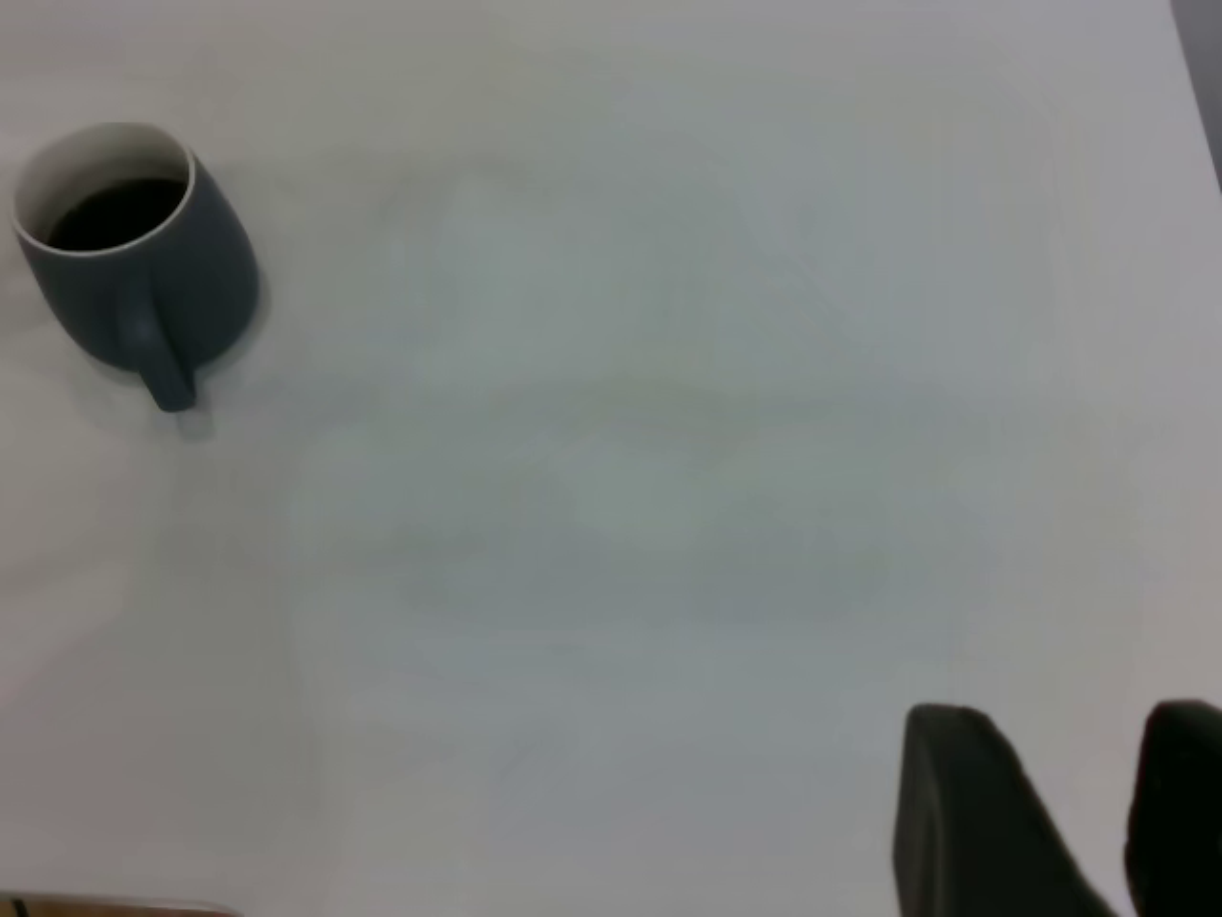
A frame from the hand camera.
the cup at x=136, y=260 - width (cm): 9
